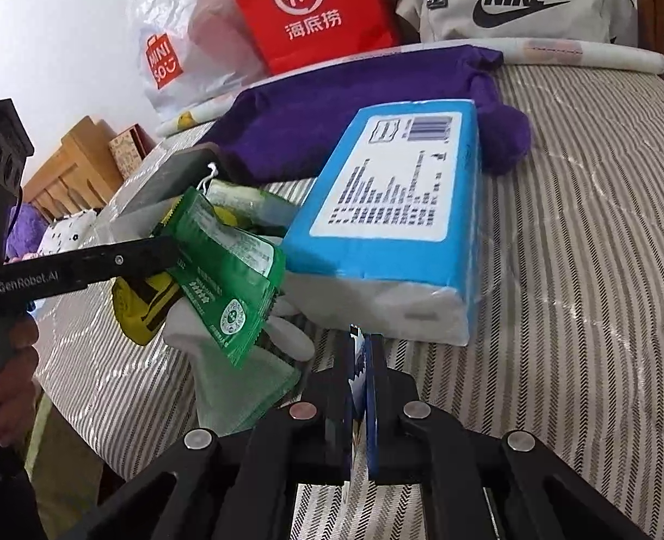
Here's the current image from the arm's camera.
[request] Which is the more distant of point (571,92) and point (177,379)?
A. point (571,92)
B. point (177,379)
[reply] A
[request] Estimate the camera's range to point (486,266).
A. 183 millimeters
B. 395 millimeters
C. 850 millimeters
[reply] A
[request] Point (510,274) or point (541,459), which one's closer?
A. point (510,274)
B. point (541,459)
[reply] B
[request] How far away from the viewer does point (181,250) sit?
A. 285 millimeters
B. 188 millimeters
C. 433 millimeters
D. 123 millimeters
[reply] B
